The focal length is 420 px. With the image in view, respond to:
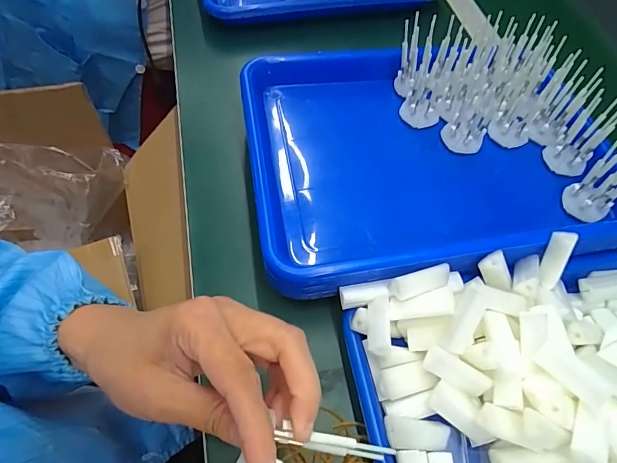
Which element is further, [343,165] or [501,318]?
[343,165]

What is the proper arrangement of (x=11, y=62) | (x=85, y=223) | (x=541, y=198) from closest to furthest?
(x=541, y=198), (x=85, y=223), (x=11, y=62)

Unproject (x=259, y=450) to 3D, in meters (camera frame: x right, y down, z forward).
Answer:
(-0.021, 0.093, 0.179)

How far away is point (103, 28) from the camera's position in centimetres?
87.2

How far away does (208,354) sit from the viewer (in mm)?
194

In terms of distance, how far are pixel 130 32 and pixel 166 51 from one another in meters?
0.08

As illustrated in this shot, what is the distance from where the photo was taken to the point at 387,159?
41.0 cm

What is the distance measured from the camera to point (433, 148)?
1.333ft

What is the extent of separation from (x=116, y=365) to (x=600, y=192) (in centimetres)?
38.5

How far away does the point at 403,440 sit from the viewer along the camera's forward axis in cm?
28.6

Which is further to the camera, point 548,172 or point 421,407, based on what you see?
point 548,172

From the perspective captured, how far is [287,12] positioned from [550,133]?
0.36 metres

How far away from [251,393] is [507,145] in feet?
1.14

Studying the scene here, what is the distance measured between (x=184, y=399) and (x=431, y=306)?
0.18 m

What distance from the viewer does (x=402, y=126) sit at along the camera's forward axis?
42.3 centimetres

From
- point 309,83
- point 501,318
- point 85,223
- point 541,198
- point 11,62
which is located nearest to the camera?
point 501,318

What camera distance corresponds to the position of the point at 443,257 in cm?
31.6

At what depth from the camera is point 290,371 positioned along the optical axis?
0.20 metres

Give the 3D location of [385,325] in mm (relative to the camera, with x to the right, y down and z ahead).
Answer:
(57, 69, 306)

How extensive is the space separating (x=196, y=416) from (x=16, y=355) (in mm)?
137

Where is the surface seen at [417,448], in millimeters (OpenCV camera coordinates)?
(75, 149, 286)

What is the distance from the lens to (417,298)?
1.011ft

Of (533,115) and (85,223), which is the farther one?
(85,223)
